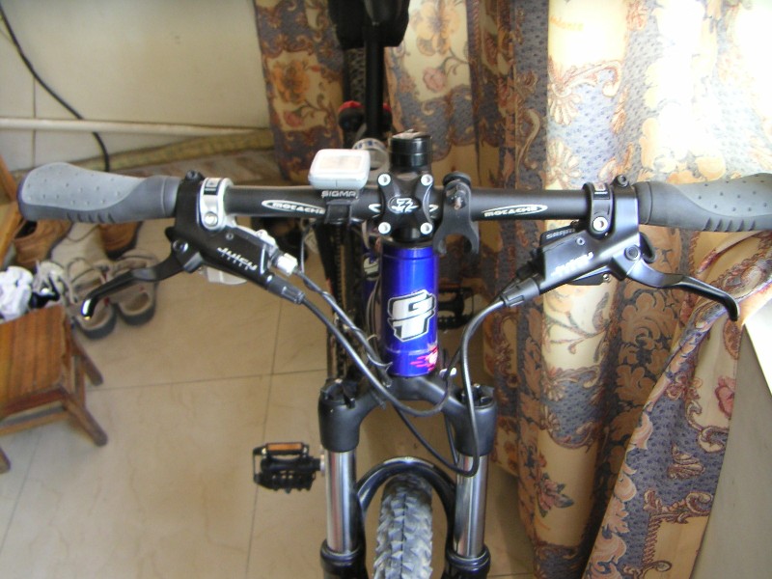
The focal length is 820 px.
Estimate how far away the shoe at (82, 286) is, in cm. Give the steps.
Opposite edges: (83, 257), (93, 340)
True size parallel to the image plane ≈ 20.4 cm
Size in the image = √((93 − 83)² + (340 − 257)²) = 84 px
Depth = focal length × true size / size in the image = 820 × 20.4 / 84 = 199.1 cm
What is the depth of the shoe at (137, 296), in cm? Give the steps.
Opposite edges: (136, 250), (132, 326)
True size parallel to the image plane ≈ 18.6 cm
Size in the image = √((136 − 132)² + (326 − 250)²) = 76 px
Depth = focal length × true size / size in the image = 820 × 18.6 / 76 = 200.7 cm
